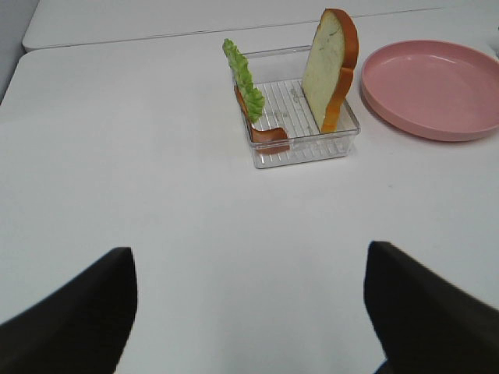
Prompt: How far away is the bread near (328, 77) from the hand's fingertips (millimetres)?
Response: That's about 400 mm.

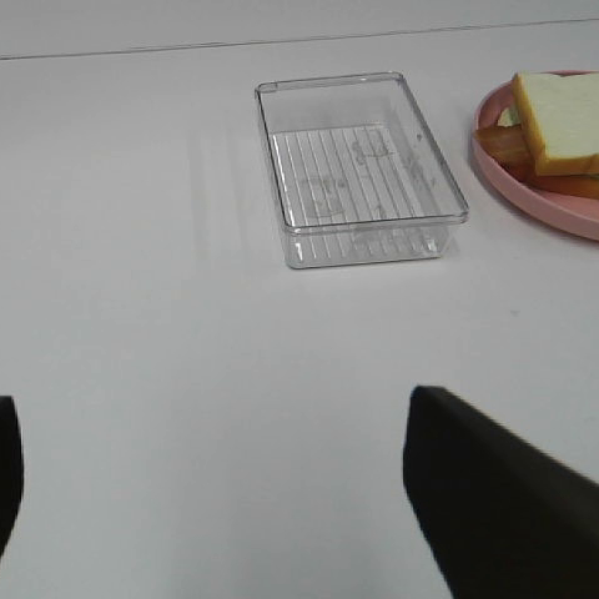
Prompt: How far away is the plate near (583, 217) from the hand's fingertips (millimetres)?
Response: That's about 446 mm.

